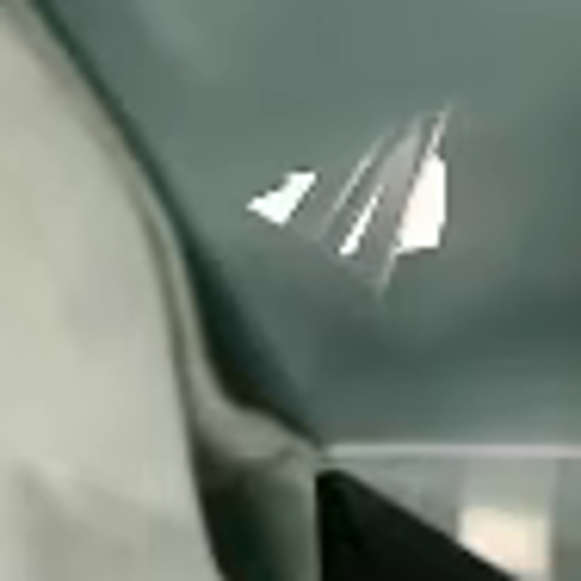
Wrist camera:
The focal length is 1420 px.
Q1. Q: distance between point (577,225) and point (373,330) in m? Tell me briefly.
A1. They're about 0.032 metres apart.

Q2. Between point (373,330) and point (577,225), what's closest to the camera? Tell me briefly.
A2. I'd say point (577,225).

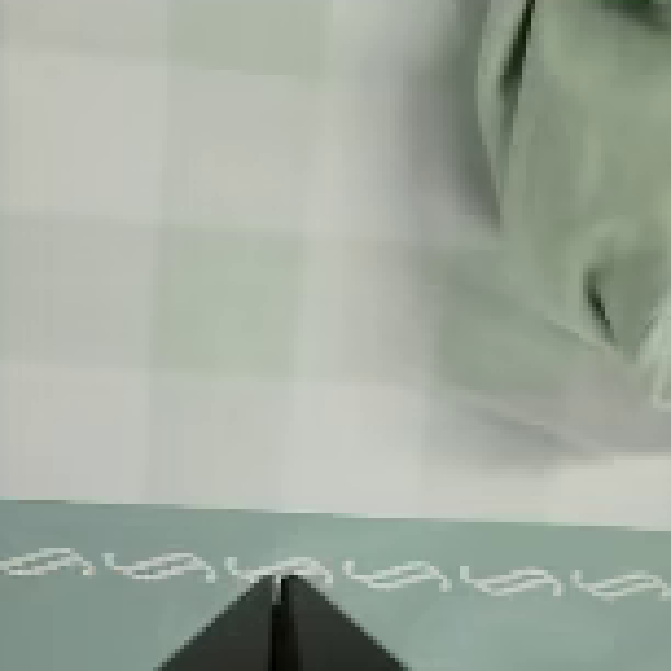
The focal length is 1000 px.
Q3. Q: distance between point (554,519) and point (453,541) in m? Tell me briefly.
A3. They're about 0.033 metres apart.

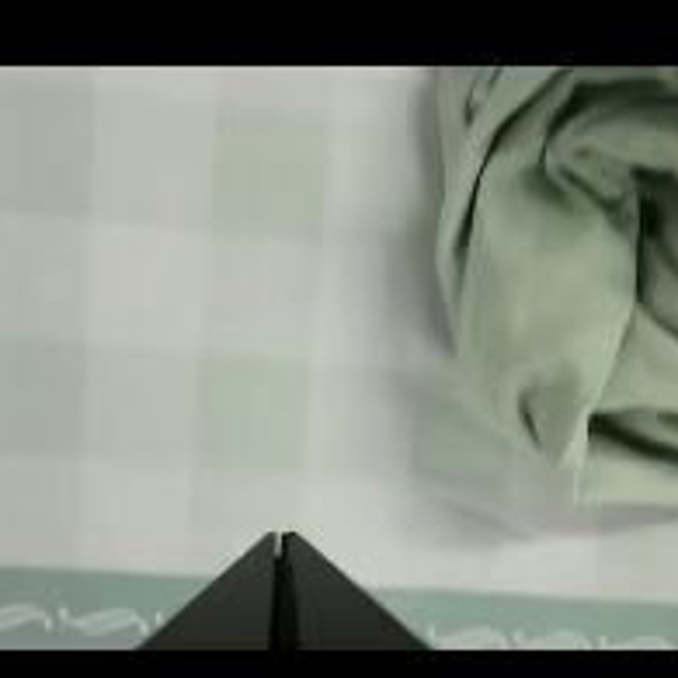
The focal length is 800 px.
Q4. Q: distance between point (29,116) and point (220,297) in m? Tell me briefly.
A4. They're about 0.088 metres apart.

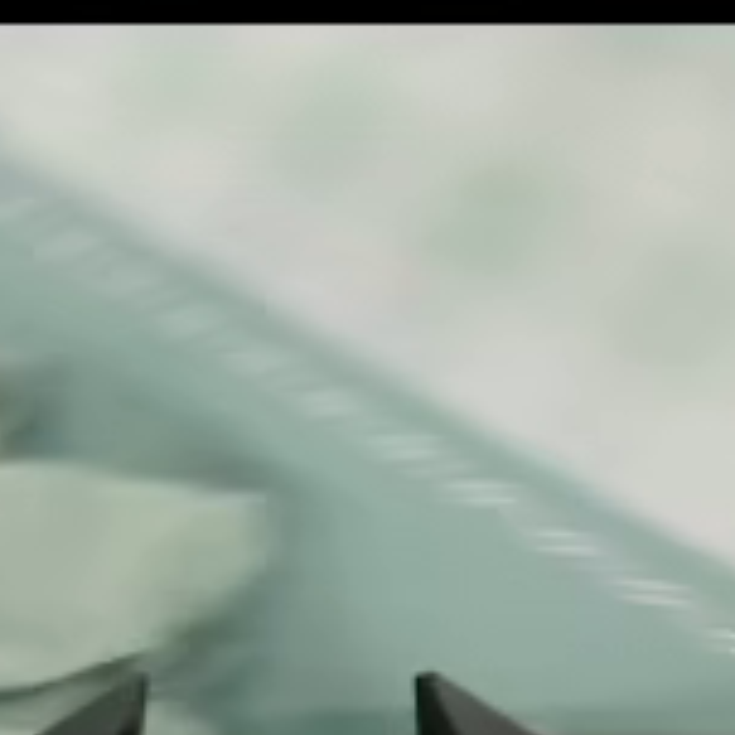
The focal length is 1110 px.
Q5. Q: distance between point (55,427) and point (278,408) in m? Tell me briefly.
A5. They're about 0.098 metres apart.

